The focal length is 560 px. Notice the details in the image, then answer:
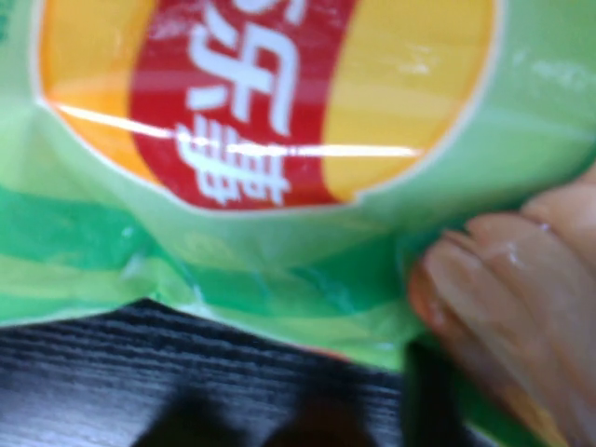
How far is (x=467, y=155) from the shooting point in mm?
117

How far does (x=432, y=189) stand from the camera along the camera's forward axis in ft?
0.392

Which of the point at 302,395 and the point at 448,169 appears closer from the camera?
the point at 448,169

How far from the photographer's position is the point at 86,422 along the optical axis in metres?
0.166

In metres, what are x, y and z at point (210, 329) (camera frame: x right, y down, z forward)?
(-0.023, 0.026, 0.155)

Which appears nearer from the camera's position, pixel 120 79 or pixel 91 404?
pixel 120 79

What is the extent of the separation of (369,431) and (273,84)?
98 mm

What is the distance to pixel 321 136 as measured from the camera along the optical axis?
0.118 metres

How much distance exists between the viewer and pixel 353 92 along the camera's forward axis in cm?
11.6

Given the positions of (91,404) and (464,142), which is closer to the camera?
(464,142)

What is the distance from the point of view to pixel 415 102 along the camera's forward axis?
0.378 feet

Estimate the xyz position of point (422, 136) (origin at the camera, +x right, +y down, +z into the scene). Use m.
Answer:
(0.026, -0.020, 0.116)

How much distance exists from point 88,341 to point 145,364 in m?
0.018

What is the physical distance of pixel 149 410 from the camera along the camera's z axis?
0.163 metres

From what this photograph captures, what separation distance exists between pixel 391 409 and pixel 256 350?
0.040 meters

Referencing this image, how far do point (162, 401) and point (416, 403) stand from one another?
0.091m

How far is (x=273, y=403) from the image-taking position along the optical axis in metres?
0.158

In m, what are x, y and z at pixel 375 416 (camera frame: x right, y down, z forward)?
(0.022, 0.050, 0.156)

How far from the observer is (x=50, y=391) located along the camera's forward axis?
16.5cm

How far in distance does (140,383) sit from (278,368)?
1.58 inches

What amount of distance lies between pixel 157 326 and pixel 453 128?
3.71 inches
